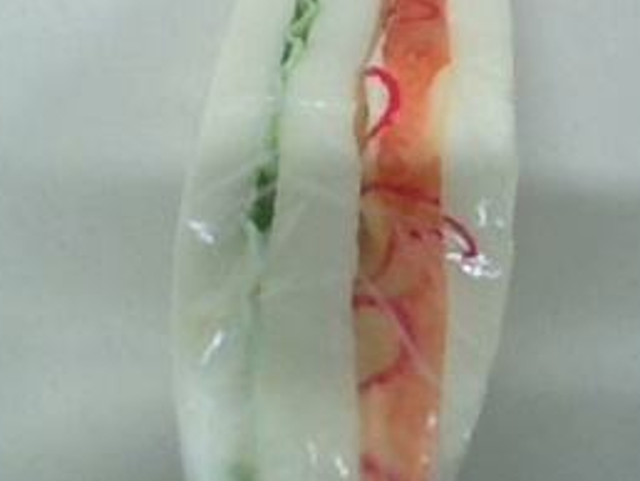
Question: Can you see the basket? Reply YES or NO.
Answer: NO

